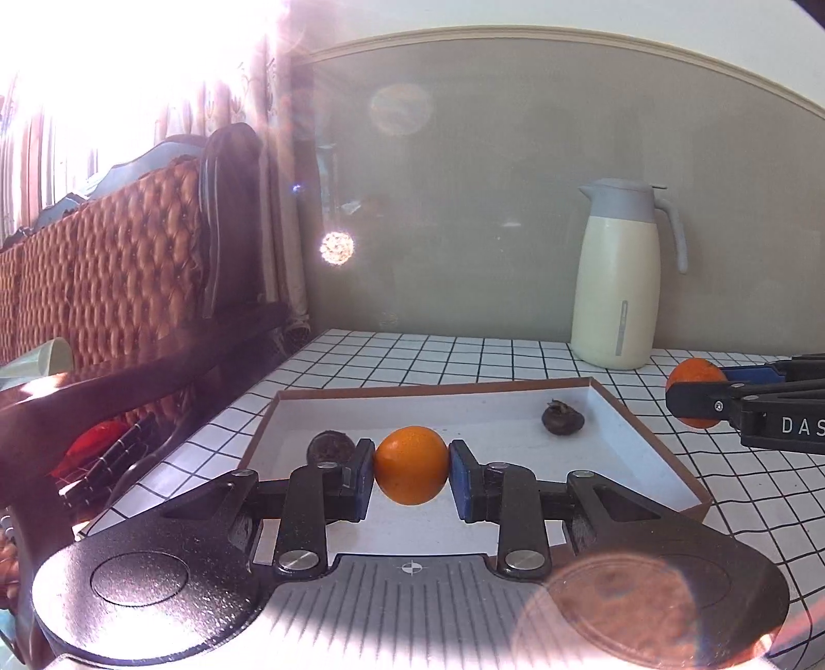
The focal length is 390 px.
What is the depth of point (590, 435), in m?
0.359
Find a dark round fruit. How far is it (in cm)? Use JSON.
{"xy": [561, 419], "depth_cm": 36.1}
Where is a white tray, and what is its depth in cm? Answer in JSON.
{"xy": [665, 458], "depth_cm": 25.6}
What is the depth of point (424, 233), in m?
0.652
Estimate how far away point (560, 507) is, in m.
0.090
